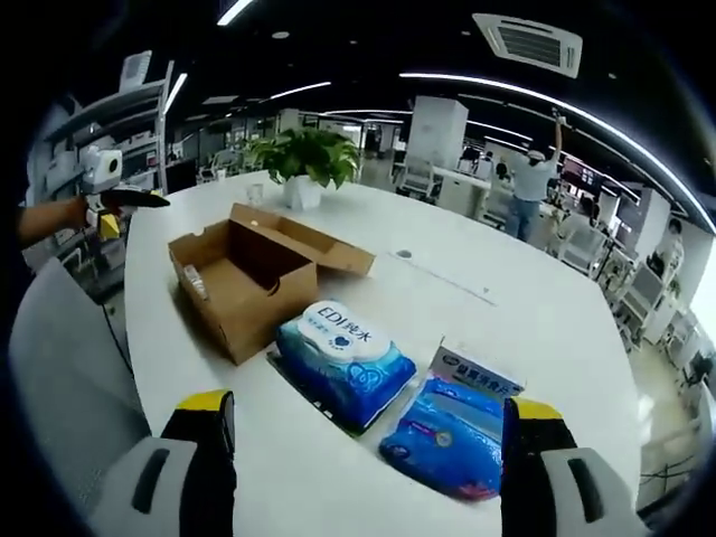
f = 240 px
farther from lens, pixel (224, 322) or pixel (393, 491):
pixel (224, 322)
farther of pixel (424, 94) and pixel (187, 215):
pixel (424, 94)
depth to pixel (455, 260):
59 centimeters
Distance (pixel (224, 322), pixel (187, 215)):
82 centimeters
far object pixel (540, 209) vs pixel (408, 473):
pixel (540, 209)
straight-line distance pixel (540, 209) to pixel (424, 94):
402 centimeters
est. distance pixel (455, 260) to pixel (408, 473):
52 centimeters
